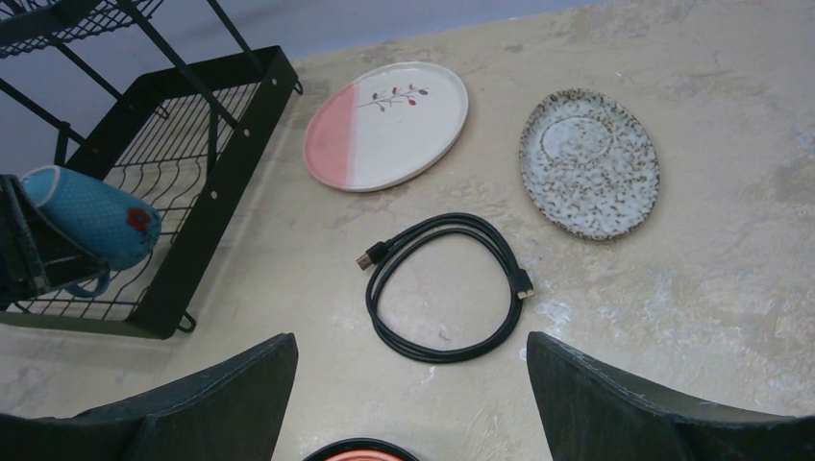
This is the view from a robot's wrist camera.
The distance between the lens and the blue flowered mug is 0.40 m.
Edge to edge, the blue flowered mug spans 0.06 m.
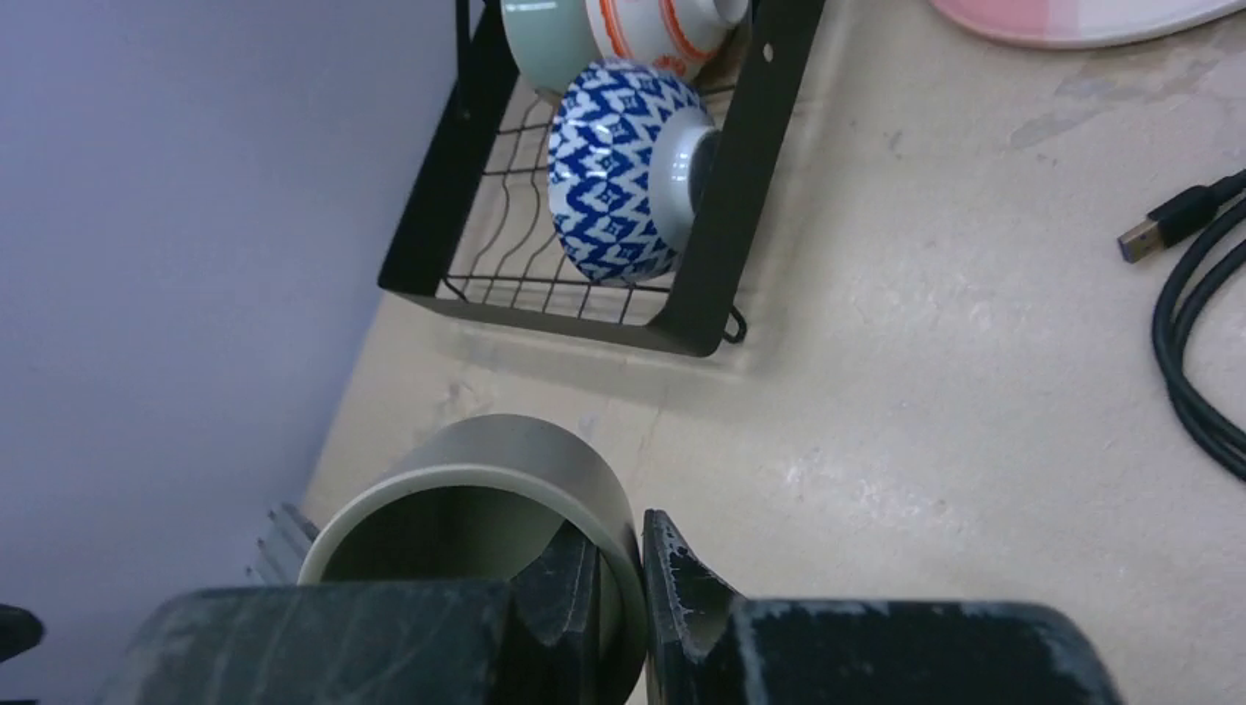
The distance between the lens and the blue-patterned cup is 0.29 m.
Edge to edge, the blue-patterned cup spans 0.07 m.
